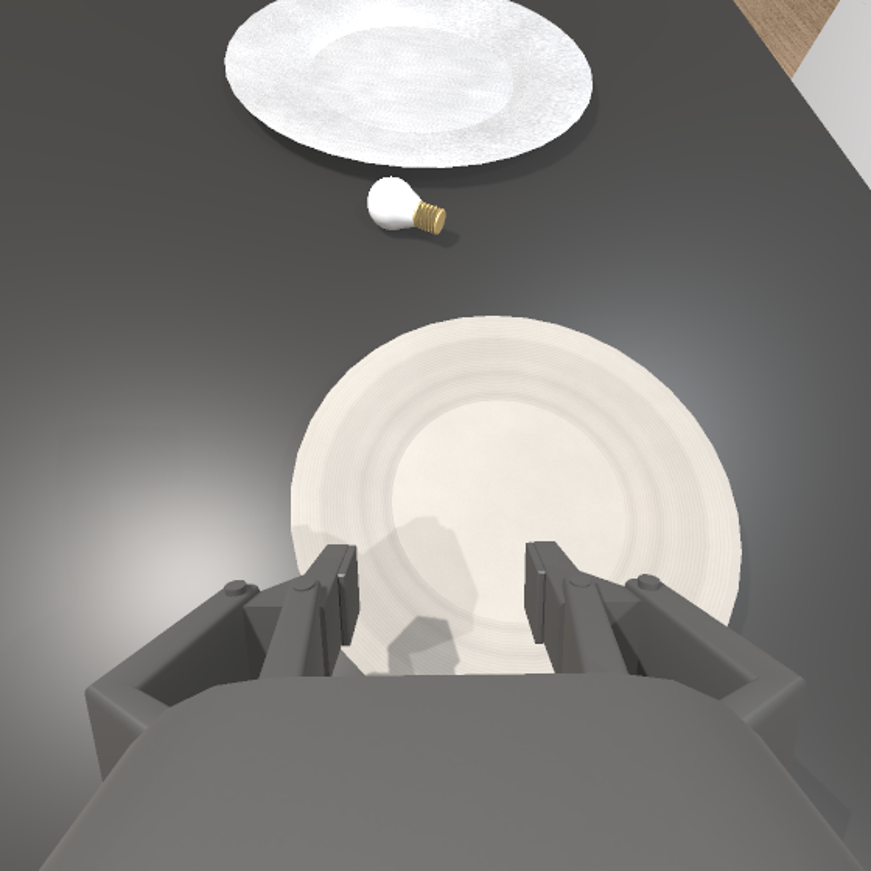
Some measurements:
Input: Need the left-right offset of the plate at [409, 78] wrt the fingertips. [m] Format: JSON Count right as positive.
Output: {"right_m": -0.021}
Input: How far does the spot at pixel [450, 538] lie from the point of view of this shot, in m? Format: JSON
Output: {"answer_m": 0.193}
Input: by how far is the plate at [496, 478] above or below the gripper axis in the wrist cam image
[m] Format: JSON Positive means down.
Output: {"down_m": -0.005}
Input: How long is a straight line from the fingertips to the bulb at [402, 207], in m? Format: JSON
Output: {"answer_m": 0.207}
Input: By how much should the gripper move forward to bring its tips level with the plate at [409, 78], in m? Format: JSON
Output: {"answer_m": 0.283}
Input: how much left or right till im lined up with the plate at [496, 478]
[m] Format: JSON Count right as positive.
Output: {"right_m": 0.024}
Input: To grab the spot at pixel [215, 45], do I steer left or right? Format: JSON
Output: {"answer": "left"}
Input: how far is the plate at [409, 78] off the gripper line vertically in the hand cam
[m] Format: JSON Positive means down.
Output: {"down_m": -0.244}
